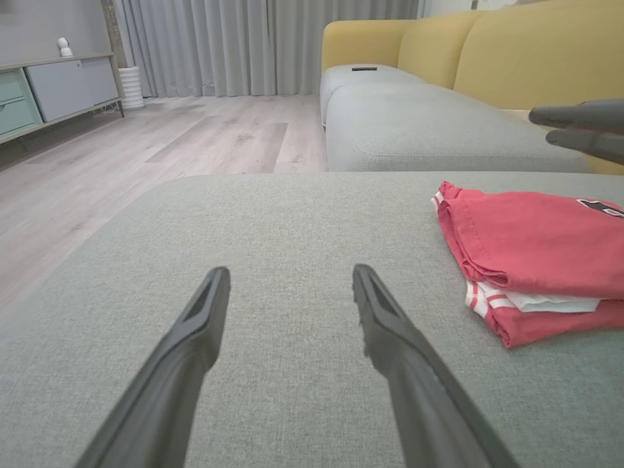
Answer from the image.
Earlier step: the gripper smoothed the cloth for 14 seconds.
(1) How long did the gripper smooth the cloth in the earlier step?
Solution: 14 seconds
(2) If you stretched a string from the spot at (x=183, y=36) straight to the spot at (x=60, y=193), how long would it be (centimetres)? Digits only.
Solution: 285
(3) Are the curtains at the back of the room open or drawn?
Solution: The grey curtains are drawn across.
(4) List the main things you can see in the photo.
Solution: Gripper fingers, folded red cloth, sofa, curtains, cabinet, white pot, wooden floor
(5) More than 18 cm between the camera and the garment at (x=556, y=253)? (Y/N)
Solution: Y
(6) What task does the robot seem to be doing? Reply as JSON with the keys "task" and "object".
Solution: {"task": "folding laundry", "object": "red and white garment"}
